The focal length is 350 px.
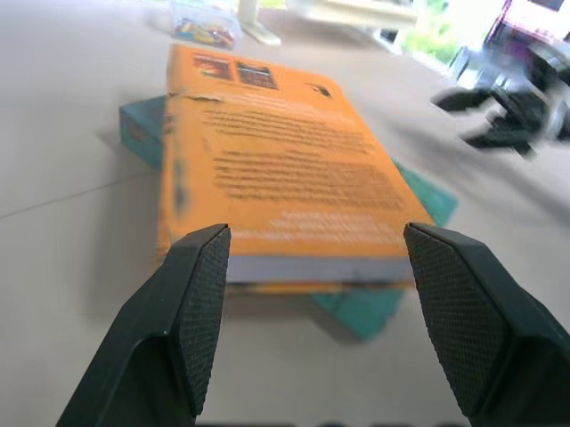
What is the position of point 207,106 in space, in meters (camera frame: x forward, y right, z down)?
(0.244, -0.054, -0.076)

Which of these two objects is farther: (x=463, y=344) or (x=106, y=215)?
(x=106, y=215)

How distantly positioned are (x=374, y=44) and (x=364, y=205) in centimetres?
68.2

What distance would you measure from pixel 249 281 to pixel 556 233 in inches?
14.68

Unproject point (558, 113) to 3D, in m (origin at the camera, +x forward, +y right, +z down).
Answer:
(0.376, 0.298, -0.111)

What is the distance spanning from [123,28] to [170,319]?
18.99 inches

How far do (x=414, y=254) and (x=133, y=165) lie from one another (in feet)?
0.712

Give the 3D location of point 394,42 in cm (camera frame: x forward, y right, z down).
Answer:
(81.0, 25.6, -40.3)

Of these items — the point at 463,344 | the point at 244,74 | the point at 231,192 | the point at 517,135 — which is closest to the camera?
the point at 463,344

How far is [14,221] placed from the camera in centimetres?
19.2

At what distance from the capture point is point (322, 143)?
0.827 feet

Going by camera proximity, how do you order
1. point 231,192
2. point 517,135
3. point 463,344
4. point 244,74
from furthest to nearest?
point 517,135 > point 244,74 > point 231,192 > point 463,344

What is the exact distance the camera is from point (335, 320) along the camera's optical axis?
0.684 feet

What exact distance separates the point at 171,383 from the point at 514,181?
1.633 ft

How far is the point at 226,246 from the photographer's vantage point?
10.0cm

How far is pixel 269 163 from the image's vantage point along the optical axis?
0.217 metres

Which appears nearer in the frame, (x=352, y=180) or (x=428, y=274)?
(x=428, y=274)

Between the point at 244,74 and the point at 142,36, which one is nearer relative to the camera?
the point at 244,74

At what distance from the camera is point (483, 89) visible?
17.31 inches

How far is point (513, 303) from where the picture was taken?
0.063 m

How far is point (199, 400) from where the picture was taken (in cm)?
7.0

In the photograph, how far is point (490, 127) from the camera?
0.416 m

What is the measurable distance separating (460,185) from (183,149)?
31.5 cm
